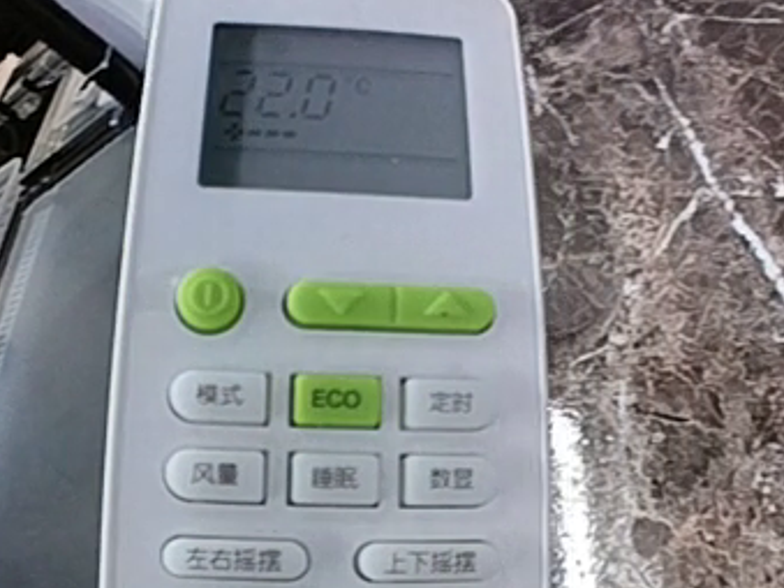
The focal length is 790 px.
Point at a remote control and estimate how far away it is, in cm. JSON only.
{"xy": [327, 586], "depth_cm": 8.8}
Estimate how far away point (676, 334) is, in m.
0.309
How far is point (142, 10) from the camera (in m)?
0.455
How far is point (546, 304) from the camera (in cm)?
36.3
